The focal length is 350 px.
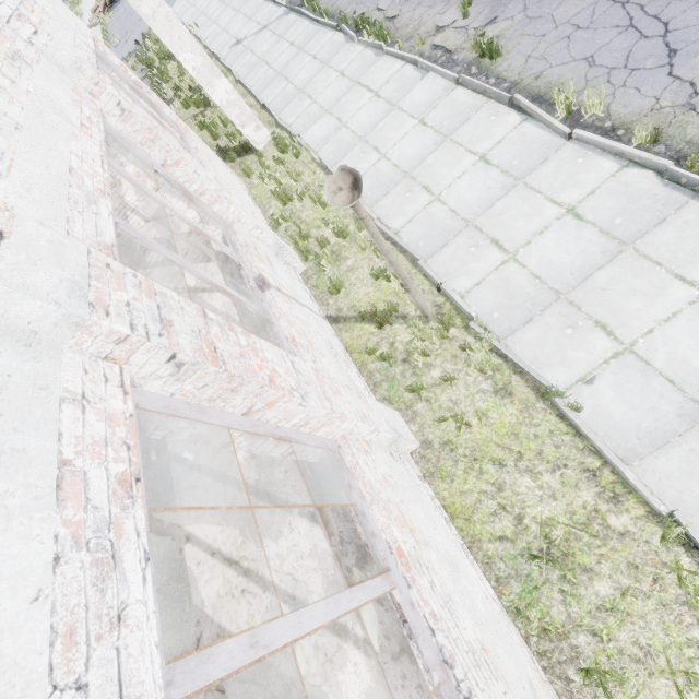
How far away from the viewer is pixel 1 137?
224 cm

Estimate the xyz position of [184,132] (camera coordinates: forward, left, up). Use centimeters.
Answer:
(852, 404, 529)

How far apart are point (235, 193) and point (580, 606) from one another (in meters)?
9.00

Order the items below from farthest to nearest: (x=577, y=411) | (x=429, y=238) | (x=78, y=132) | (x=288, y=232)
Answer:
1. (x=288, y=232)
2. (x=429, y=238)
3. (x=577, y=411)
4. (x=78, y=132)

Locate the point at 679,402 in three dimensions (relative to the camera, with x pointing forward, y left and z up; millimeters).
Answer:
(3777, -3571, -573)

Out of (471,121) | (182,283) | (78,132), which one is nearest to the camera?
(78,132)

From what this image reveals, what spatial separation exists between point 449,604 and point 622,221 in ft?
16.9

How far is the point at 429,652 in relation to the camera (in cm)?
249

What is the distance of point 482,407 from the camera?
480cm

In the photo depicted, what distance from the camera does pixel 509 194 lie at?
5734 millimetres

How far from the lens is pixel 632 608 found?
11.3ft

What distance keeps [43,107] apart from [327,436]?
382cm

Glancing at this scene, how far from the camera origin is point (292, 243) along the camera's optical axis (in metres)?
8.13

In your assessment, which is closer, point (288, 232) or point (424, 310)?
point (424, 310)

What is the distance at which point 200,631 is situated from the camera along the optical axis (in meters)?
4.38

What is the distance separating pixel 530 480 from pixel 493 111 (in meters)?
6.46

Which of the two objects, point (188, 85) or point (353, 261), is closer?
point (353, 261)

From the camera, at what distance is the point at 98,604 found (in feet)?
3.49

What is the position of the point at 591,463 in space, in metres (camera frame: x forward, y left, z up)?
(4.01, -2.78, -1.31)

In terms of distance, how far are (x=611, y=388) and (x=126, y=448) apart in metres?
4.84

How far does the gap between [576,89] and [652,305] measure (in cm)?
412

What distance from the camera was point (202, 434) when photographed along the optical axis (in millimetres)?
2492
